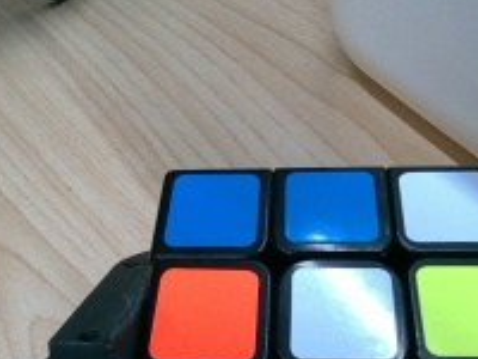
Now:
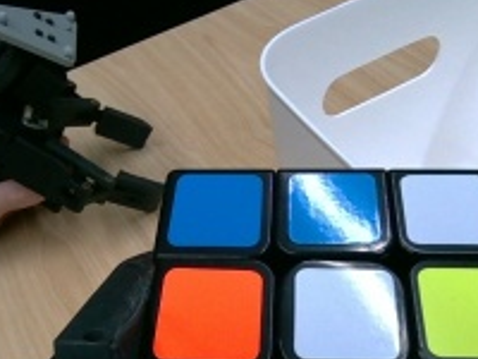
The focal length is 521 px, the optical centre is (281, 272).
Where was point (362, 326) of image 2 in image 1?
moved
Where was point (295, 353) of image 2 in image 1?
moved
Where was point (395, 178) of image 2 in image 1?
on the gripper
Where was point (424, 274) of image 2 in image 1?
moved
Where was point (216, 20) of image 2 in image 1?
out of view
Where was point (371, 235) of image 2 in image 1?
moved
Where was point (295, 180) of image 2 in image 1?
moved
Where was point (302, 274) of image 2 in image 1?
moved
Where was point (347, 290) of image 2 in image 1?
moved
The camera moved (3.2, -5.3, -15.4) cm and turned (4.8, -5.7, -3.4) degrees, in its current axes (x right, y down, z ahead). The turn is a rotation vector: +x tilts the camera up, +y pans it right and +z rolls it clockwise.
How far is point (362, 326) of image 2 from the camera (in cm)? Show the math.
Same point in image 1: it moved, so can't triangulate
Estimated depth ~ 7.8 cm
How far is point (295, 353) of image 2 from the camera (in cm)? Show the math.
Same point in image 1: it moved, so can't triangulate
Estimated depth ~ 7.5 cm
